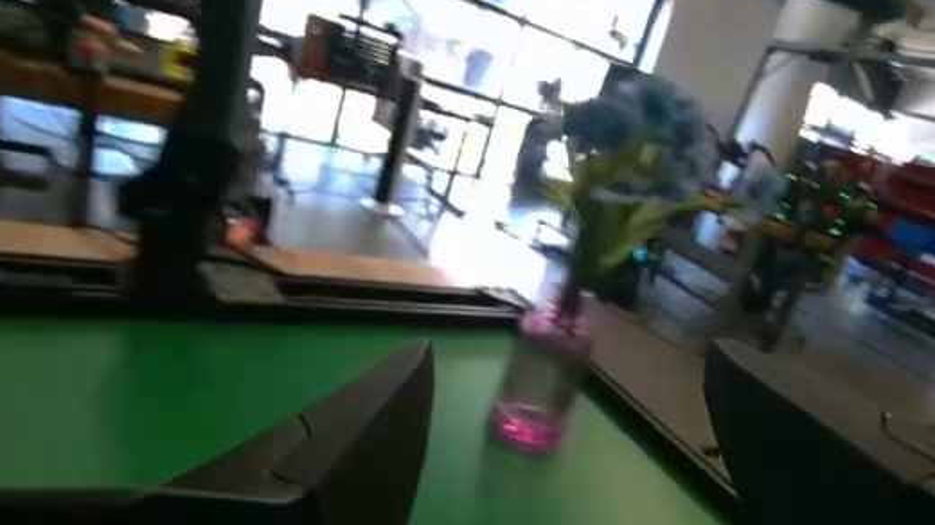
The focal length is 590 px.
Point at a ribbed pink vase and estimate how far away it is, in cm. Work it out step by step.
Location: (545, 373)
Edges: (521, 449), (564, 314)
Apparent size = sqrt((564 - 521)^2 + (449 - 314)^2) = 142 px
Real size: about 11.1 cm
Depth = focal length * real size / apparent size = 590 * 11.1 / 142 = 46.1 cm
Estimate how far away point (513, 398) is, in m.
0.452
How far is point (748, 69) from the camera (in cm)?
469.3
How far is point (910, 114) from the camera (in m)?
5.000
